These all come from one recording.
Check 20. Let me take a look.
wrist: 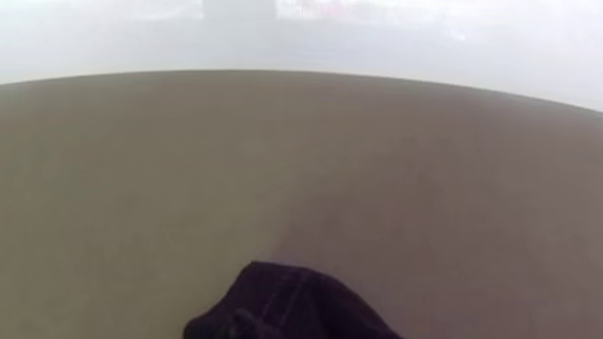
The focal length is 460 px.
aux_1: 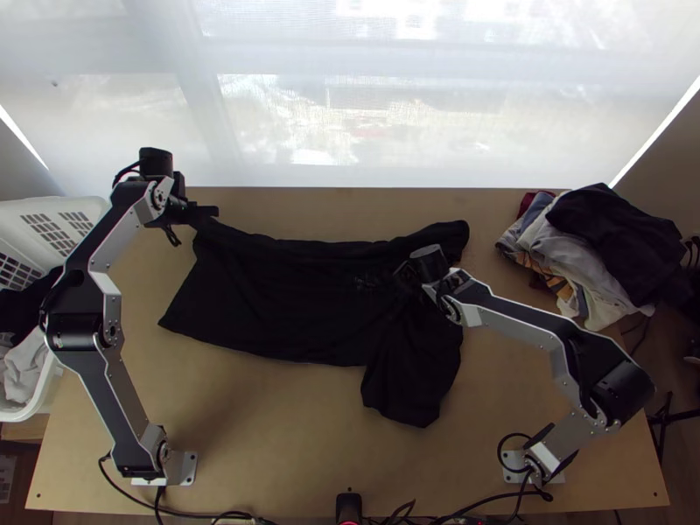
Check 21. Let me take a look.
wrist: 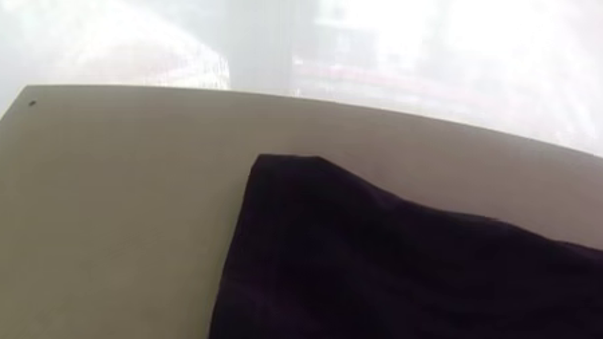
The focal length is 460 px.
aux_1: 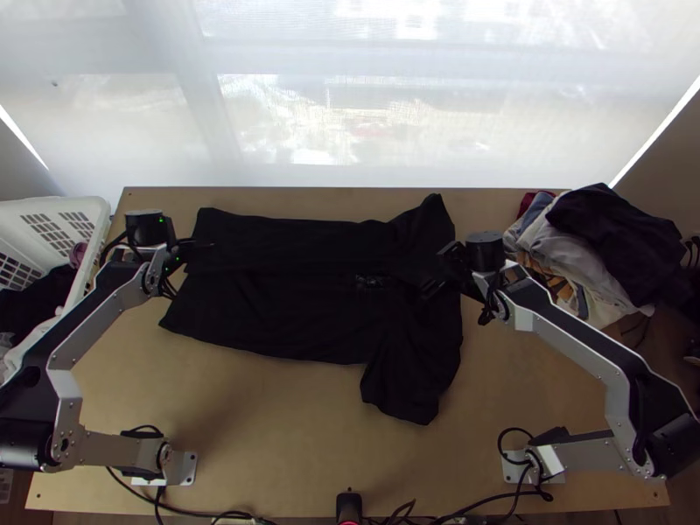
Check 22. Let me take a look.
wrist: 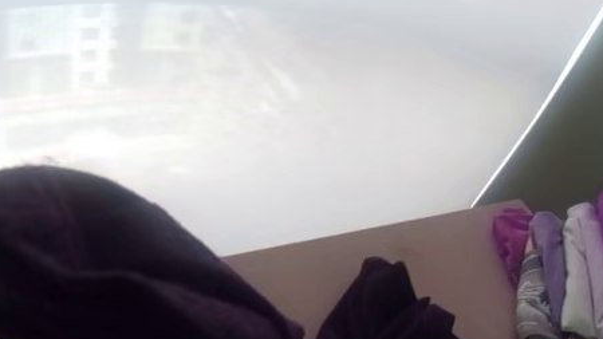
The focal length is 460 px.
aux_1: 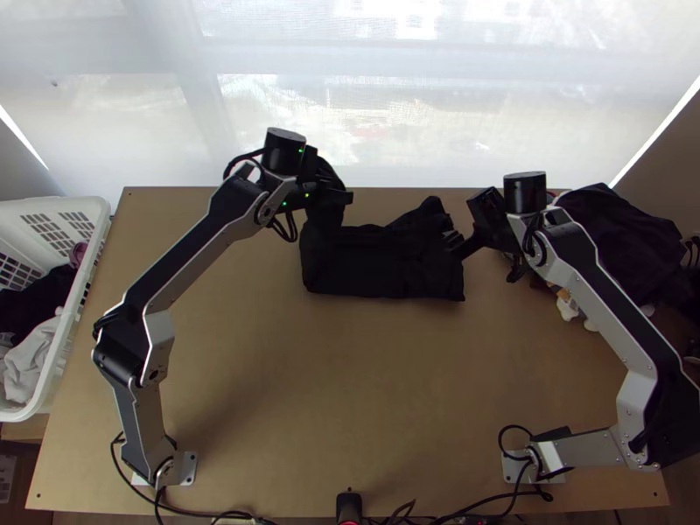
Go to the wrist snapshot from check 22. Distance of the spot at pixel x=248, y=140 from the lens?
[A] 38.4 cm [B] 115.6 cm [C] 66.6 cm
[C]
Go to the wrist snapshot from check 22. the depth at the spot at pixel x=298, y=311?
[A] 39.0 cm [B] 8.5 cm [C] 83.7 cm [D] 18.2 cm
[A]
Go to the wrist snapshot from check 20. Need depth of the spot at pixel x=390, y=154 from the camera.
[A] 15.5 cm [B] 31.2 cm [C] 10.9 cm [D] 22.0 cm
[D]
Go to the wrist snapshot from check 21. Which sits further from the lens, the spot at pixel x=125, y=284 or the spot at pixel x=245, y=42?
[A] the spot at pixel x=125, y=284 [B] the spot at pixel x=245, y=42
[B]
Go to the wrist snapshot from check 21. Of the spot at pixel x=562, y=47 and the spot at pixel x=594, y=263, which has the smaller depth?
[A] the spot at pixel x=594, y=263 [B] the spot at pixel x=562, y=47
[A]
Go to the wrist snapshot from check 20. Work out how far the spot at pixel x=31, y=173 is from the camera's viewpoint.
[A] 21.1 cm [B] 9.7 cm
[A]
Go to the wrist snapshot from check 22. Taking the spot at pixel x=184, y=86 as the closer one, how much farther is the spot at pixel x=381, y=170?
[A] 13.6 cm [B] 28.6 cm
[B]
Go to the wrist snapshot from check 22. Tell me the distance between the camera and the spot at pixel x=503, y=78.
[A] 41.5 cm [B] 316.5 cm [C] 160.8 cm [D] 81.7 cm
[D]
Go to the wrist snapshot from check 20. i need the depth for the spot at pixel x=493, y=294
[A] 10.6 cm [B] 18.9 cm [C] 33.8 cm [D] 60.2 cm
[B]
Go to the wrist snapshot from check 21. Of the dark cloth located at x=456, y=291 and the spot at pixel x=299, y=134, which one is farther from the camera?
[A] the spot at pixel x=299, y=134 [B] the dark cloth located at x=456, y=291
[A]
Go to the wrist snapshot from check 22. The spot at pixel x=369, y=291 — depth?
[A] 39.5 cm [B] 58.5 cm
[A]
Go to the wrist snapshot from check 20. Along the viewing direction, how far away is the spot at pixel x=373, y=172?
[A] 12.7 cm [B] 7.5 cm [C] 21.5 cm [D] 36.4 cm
[C]
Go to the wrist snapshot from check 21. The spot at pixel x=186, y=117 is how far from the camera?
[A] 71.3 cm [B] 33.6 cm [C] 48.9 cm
[B]
